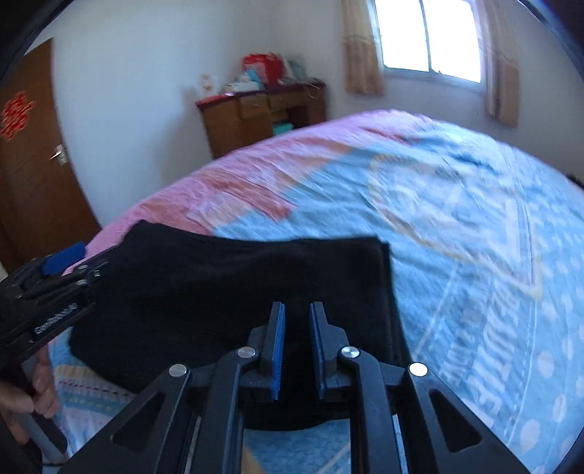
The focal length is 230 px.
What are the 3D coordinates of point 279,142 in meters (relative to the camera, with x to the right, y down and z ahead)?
(-0.035, -0.247, 0.466)

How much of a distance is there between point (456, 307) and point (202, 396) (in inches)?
7.86

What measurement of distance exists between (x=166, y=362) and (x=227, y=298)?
0.064 metres

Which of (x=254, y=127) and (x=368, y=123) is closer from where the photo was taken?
(x=368, y=123)

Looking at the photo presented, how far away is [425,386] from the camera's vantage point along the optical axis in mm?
53

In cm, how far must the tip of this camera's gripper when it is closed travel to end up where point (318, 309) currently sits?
2.5

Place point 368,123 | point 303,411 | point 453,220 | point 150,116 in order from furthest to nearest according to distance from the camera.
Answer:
1. point 150,116
2. point 368,123
3. point 453,220
4. point 303,411

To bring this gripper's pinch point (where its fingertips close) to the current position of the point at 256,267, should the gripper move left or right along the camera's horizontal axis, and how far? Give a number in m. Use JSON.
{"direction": "left", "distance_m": 0.029}

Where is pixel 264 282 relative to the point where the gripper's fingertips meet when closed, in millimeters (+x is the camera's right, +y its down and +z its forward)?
(-22, -15, 23)

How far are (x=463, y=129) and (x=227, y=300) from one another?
1204 mm

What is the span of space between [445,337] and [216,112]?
194.5 cm

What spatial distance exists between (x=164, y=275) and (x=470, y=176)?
1.712 feet

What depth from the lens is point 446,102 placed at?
1.242m

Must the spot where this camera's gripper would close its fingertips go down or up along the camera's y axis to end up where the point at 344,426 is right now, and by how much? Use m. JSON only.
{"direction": "down", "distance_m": 0.074}

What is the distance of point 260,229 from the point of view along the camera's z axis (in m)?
0.260

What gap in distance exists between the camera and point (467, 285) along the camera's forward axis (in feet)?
0.558

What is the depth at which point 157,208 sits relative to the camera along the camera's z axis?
322mm

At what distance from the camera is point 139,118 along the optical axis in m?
1.233

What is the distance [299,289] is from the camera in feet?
0.481

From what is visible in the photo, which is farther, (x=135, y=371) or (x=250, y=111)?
(x=250, y=111)

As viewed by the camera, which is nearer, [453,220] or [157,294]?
[157,294]

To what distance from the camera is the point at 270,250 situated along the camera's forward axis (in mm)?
168

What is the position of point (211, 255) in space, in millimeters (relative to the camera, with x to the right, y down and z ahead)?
(-70, 4, 181)

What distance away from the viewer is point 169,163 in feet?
5.325

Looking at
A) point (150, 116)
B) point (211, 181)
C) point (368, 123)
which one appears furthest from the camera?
point (150, 116)

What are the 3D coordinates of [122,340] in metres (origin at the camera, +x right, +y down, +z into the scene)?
(-0.129, 0.067, 0.121)

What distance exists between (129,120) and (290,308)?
6.459 ft
